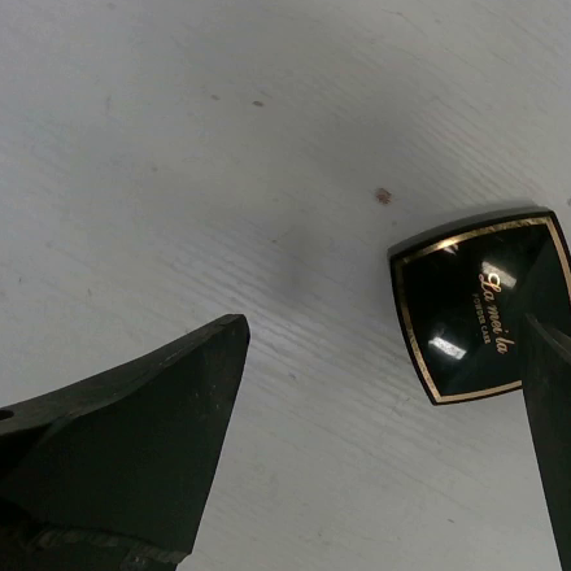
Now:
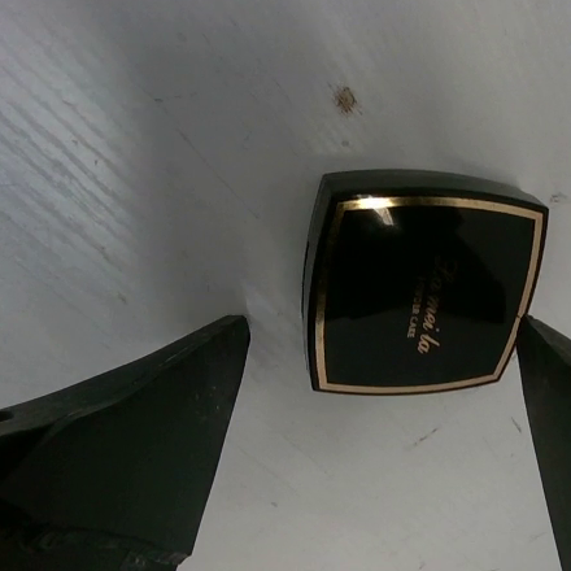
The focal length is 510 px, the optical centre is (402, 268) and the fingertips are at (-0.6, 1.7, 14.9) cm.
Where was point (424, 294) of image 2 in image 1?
[483, 306]
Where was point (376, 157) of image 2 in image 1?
[419, 224]
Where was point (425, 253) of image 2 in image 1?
[470, 276]
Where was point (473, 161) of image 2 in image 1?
[490, 200]
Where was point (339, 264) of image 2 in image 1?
[412, 303]
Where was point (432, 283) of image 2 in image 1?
[485, 296]
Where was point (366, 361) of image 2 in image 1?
[462, 371]
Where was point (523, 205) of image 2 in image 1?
[531, 216]
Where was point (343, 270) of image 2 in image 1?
[417, 307]
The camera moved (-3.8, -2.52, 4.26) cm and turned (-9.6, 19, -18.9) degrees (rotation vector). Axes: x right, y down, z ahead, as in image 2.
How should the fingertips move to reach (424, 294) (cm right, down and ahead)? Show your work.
Match in image 1: (483, 306)
Lens distortion: small
Corrected for the turn = (483, 306) rotated by (9.6, -19, 18.9) degrees = (312, 217)
Disparity in x = 312 - 424 = -112 px
Pixels from centre = 312 - 402 = -90 px
Depth = (focal length × move right - pixels from centre × move ahead) / disparity = (510 × (-3.8) - (-90) × 4.26) / (-112) = (-1938 - (-383.4)) / (-112) = -1554.6 / (-112) = 13.9 cm
Right of the camera = (x - centre x) × depth / focal length = (424 - 402) × 13.9 / 510 = 0.6 cm
Down from the camera = (y - centre y) × depth / focal length = (294 - 268) × 13.9 / 510 = 0.7 cm
Offset = (right, down, depth) - fingertips = (0.6, 0.7, 13.9) - (-0.6, 1.7, 14.9) = (1.2, -1.0, -1.0) cm
Between the fingers? maybe
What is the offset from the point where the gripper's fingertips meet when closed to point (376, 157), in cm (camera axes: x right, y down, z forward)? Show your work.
Match in image 1: (419, 224)
Lens distortion: small
Corrected for the turn = (419, 224) rotated by (9.6, -19, 18.9) degrees = (276, 112)
Disparity in x = 276 - 376 = -100 px
Pixels from centre = 276 - 402 = -126 px
Depth = (focal length × move right - pixels from centre × move ahead) / disparity = (510 × (-3.8) - (-126) × 4.26) / (-100) = (-1938 - (-536.76)) / (-100) = -1401.24 / (-100) = 14.0 cm
Right of the camera = (x - centre x) × depth / focal length = (376 - 402) × 14.0 / 510 = -0.7 cm
Down from the camera = (y - centre y) × depth / focal length = (157 - 268) × 14.0 / 510 = -3.0 cm
Offset = (right, down, depth) - fingertips = (-0.7, -3.0, 14.0) - (-0.6, 1.7, 14.9) = (-0.1, -4.7, -0.9) cm
Between the fingers? no
